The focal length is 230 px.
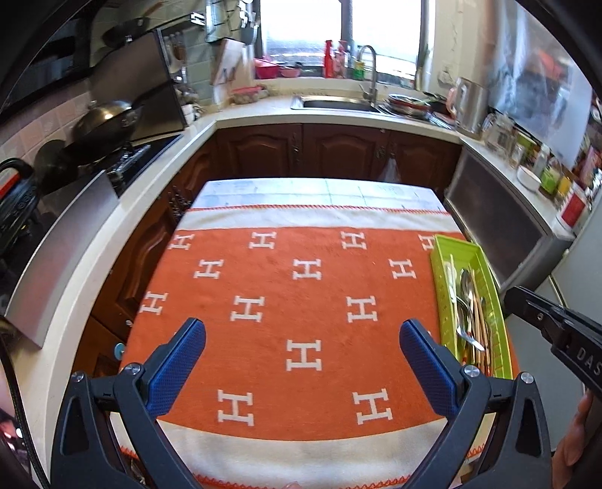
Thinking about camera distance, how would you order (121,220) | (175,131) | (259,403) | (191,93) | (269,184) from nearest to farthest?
(259,403) < (121,220) < (269,184) < (175,131) < (191,93)

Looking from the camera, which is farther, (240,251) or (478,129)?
(478,129)

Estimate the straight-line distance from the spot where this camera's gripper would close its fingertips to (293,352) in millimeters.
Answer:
190

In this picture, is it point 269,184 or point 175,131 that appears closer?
point 269,184

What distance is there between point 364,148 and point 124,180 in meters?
0.875

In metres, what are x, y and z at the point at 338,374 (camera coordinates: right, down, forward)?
(0.050, 0.155, 0.271)

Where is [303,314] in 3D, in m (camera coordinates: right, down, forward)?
(0.006, 0.087, 0.333)

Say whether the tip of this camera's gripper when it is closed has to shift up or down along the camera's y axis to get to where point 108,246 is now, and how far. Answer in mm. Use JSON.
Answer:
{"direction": "up", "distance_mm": 51}

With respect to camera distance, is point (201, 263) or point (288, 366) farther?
point (201, 263)

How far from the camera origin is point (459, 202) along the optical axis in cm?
85.4

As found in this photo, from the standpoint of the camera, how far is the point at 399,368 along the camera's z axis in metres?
0.270

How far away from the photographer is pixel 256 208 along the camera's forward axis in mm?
507

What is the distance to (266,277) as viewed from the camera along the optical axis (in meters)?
0.379

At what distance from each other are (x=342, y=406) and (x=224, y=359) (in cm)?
16.9

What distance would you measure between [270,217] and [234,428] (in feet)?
1.294

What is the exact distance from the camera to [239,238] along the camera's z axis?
1.446 feet

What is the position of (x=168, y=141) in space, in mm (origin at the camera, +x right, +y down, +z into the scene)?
(-441, -382, 620)

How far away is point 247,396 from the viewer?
249 mm

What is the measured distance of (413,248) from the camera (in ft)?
1.393

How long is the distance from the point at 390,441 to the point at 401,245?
0.352 meters

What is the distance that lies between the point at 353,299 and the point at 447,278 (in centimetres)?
15.9

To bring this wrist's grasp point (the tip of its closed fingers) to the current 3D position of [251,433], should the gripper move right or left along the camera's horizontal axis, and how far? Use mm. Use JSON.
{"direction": "left", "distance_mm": 58}

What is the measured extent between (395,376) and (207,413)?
0.252 meters

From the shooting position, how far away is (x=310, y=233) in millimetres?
450

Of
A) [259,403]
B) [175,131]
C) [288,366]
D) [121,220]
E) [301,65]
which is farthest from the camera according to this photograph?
[301,65]

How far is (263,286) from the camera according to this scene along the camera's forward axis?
0.367 metres

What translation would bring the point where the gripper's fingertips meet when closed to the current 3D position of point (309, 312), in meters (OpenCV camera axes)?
(0.014, 0.050, 0.205)
